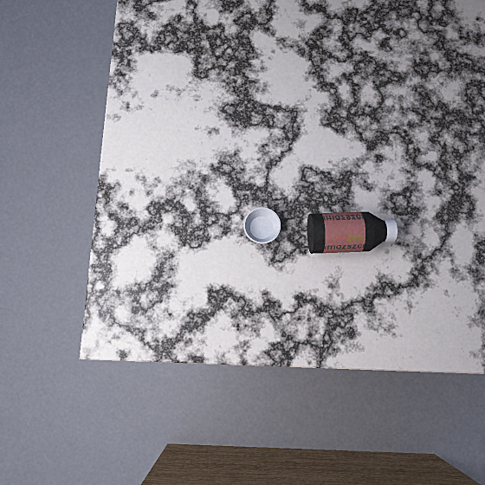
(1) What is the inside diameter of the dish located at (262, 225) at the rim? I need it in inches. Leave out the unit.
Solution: 1.9
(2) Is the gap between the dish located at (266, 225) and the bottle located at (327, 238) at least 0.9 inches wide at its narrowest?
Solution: yes
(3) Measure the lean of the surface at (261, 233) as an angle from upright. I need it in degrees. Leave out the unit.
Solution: 89
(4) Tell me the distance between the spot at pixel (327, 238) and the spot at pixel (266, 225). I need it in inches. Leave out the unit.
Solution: 3.7
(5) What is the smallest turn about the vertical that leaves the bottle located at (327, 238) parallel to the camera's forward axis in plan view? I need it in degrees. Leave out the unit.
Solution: 88
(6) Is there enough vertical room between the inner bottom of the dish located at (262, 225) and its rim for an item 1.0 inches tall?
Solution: no
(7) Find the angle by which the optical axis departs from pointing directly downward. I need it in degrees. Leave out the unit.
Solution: 11
